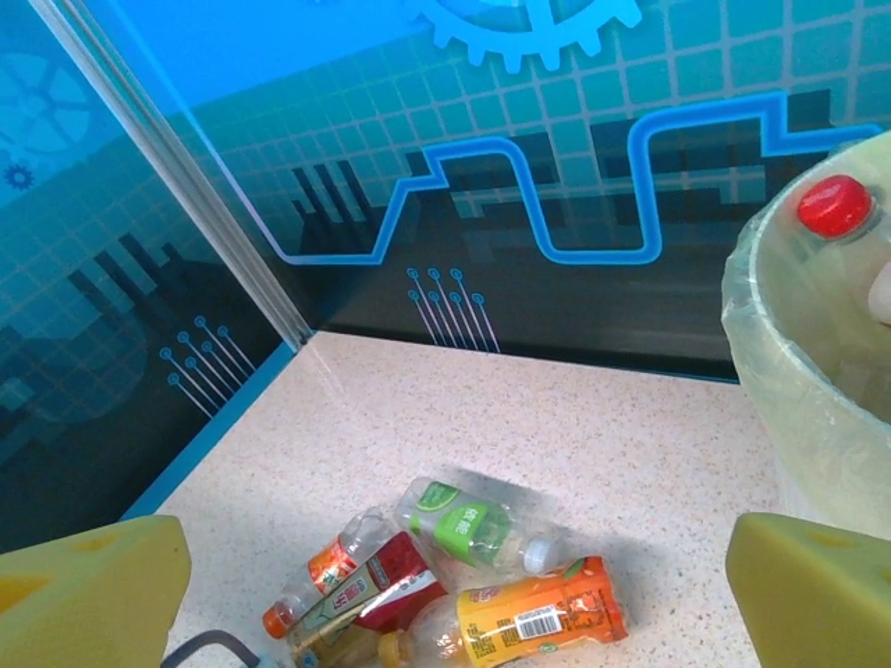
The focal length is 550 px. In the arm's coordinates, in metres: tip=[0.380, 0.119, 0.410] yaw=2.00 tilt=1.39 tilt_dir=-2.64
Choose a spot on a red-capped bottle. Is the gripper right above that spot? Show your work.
Red-capped bottle: pixel (833, 205)
Where the gripper would land: below the picture
Gap right in the picture ~ 0.174 m
Gap up in the picture ~ 0.213 m
Picture right, in the arm's axes = (cos(yaw), sin(yaw)) = (cos(2.00), sin(2.00)) = (-0.416, 0.909)
Picture up, in the arm's axes = (-sin(yaw), cos(yaw)) = (-0.909, -0.416)
Move = gap right * picture right + gap up * picture up = 0.174 * (-0.416, 0.909) + 0.213 * (-0.909, -0.416) = (-0.266, 0.070) m
Target = tip + move = (0.380, 0.119) + (-0.266, 0.070) = (0.114, 0.189) m
Length of the move = sqrt((-0.266)**2 + 0.070**2) = 0.275 m
Lined up (within 0.02 m)? 0.275 >= 0.02, so no
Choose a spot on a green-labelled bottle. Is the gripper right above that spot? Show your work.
Green-labelled bottle: pixel (474, 522)
Where the gripper would land: below the picture
Gap right in the picture ~ -0.104 m
Gap up in the picture ~ 0.240 m
Picture right, in the arm's axes = (cos(yaw), sin(yaw)) = (cos(2.00), sin(2.00)) = (-0.416, 0.909)
Picture up, in the arm's axes = (-sin(yaw), cos(yaw)) = (-0.909, -0.416)
Move = gap right * picture right + gap up * picture up = -0.104 * (-0.416, 0.909) + 0.240 * (-0.909, -0.416) = (-0.175, -0.194) m
Target = tip + move = (0.380, 0.119) + (-0.175, -0.194) = (0.205, -0.075) m
Length of the move = sqrt((-0.175)**2 + (-0.194)**2) = 0.261 m
Lined up (within 0.02 m)? 0.261 >= 0.02, so no
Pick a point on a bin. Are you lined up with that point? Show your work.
Bin: pixel (794, 362)
Where the gripper would land: below the picture
Gap right in the picture ~ 0.110 m
Gap up in the picture ~ 0.118 m
Picture right, in the arm's axes = (cos(yaw), sin(yaw)) = (cos(2.00), sin(2.00)) = (-0.416, 0.909)
Picture up, in the arm's axes = (-sin(yaw), cos(yaw)) = (-0.909, -0.416)
Move = gap right * picture right + gap up * picture up = 0.110 * (-0.416, 0.909) + 0.118 * (-0.909, -0.416) = (-0.153, 0.051) m
Target = tip + move = (0.380, 0.119) + (-0.153, 0.051) = (0.227, 0.170) m
Length of the move = sqrt((-0.153)**2 + 0.051**2) = 0.161 m
Lined up (within 0.02 m)? 0.161 >= 0.02, so no
